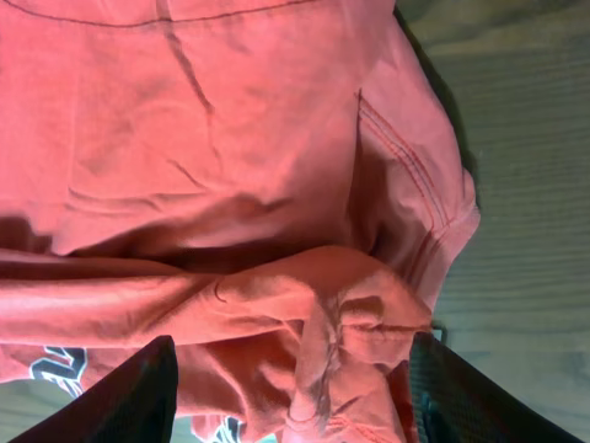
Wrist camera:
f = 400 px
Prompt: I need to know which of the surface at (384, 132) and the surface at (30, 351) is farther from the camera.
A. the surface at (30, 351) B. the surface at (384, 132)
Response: A

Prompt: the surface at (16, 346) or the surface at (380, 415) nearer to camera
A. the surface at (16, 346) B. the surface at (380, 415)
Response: B

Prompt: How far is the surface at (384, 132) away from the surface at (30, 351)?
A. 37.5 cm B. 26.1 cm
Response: B

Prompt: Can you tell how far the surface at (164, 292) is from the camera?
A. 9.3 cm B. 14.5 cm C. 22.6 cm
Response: C

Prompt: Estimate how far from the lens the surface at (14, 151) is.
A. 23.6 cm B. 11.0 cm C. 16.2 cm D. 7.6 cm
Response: A

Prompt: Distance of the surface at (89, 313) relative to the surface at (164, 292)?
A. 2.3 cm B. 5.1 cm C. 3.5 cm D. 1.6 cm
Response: B

